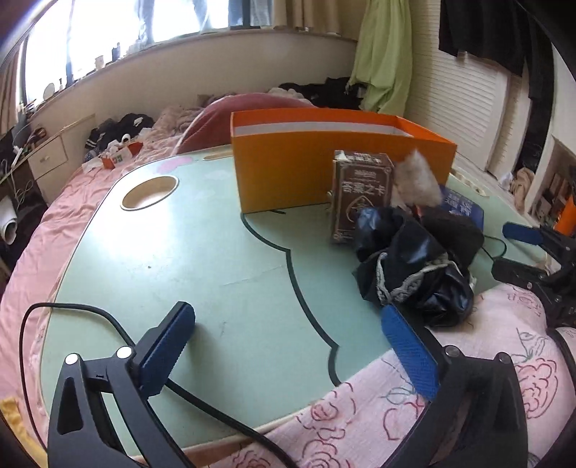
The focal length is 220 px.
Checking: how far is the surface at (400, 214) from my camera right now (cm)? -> 10.4cm
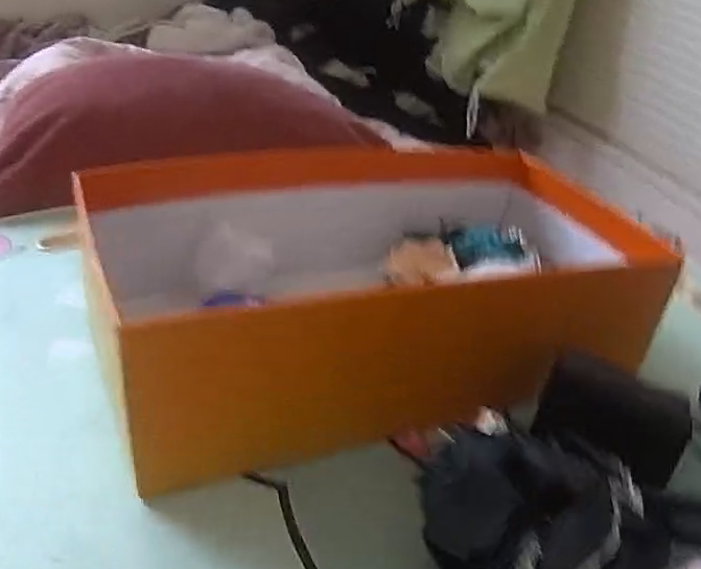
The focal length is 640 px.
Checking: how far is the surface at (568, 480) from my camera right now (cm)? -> 16.8cm
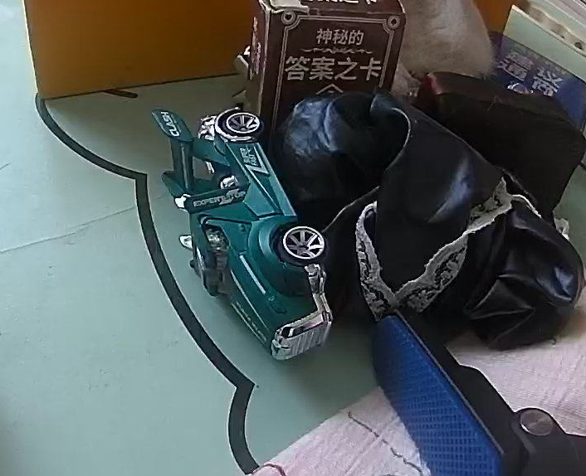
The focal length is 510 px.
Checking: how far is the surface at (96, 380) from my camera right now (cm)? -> 10.5cm
